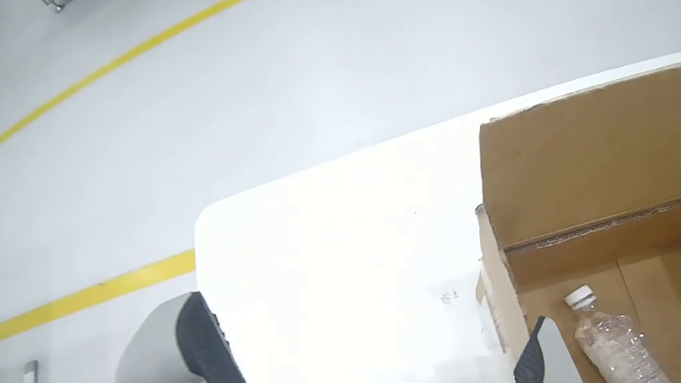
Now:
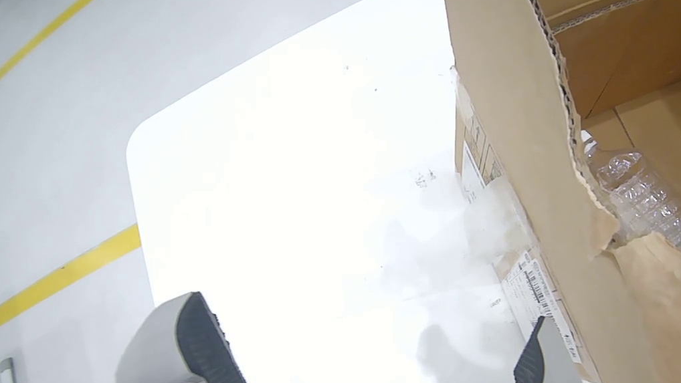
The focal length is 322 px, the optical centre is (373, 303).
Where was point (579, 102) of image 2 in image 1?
[585, 260]
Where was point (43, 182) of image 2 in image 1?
[95, 201]
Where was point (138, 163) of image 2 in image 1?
[206, 238]
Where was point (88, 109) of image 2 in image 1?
[148, 143]
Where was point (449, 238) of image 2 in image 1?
[464, 351]
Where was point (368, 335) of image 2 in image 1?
out of view
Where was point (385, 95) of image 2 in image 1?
[423, 219]
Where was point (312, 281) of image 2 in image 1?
[343, 369]
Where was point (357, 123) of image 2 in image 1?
[397, 239]
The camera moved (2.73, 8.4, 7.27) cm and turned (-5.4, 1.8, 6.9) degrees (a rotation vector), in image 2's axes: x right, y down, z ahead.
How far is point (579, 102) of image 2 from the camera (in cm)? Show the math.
In image 1: (585, 260)
Lens distortion: too large to triangulate
Depth by eye ≈ 30.7 cm
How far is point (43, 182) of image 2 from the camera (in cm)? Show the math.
In image 1: (95, 201)
Lens distortion: too large to triangulate
Depth by eye ≈ 135.5 cm
